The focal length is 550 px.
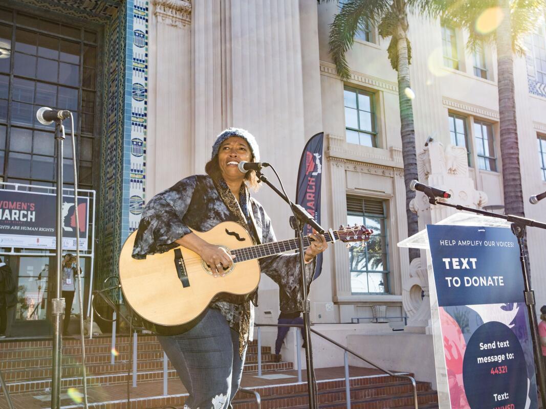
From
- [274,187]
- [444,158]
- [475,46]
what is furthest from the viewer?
[475,46]

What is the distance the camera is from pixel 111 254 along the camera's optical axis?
37.7 feet

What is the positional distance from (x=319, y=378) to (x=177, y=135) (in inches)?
249

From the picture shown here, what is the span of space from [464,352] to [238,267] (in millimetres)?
1918

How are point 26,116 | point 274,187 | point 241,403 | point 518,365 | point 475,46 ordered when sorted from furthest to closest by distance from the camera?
1. point 475,46
2. point 26,116
3. point 241,403
4. point 518,365
5. point 274,187

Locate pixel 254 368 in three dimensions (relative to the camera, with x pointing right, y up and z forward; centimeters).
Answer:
(-31, -272, 918)

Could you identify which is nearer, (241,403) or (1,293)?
(241,403)

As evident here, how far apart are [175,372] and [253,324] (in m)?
5.57

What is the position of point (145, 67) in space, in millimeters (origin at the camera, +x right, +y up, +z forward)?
(-2786, 3004, 12100)

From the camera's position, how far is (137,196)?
11467mm

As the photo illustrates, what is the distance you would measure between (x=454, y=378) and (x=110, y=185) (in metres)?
9.43

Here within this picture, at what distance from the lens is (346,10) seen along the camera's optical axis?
50.3 ft

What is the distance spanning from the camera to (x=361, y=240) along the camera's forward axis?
136 inches

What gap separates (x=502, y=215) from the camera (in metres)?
4.25

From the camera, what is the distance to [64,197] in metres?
10.4

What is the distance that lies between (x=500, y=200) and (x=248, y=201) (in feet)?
54.5

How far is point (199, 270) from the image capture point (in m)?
3.10

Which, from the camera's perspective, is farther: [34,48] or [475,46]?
[475,46]

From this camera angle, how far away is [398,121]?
17.0 metres

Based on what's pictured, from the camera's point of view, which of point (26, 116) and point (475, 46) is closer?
point (26, 116)

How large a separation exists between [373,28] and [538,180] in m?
7.95

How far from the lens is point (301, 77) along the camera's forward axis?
13584 millimetres

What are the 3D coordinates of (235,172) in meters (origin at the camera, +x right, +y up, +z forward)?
(-0.22, 0.19, 3.33)
